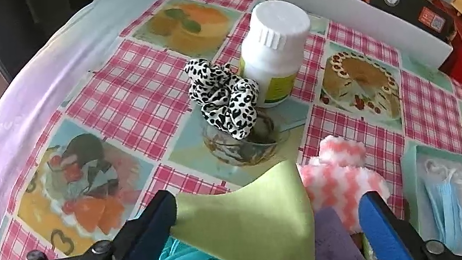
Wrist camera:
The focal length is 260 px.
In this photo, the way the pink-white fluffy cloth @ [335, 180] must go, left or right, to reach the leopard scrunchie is left.
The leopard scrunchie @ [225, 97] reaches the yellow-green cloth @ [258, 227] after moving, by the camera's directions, 3 centimetres right, 7 centimetres down and 11 centimetres back.
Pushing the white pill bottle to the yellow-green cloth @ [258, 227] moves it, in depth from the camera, closer
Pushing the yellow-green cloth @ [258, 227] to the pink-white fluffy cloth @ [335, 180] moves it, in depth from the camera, farther
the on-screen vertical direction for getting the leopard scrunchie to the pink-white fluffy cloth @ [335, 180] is down
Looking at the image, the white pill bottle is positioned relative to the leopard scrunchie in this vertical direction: up.
